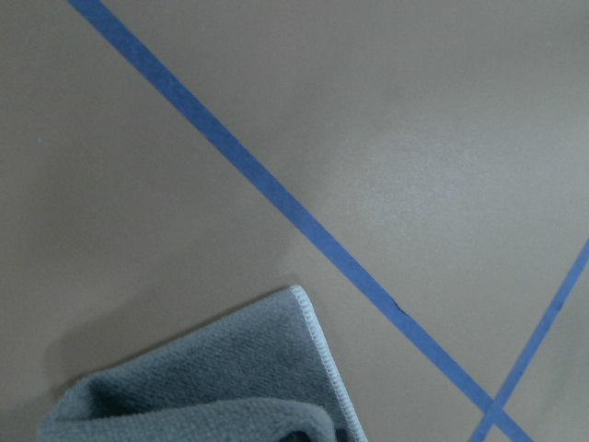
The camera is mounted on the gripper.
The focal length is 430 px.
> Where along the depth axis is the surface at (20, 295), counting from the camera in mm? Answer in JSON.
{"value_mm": 177}
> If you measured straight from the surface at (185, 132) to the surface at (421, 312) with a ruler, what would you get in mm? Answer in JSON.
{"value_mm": 165}
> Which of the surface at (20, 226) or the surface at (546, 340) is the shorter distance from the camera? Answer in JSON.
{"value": "surface at (20, 226)"}
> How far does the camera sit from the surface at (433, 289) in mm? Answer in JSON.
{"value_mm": 253}
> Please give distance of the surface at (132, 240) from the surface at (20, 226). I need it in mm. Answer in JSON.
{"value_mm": 44}
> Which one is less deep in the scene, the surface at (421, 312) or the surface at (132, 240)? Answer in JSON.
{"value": "surface at (132, 240)"}
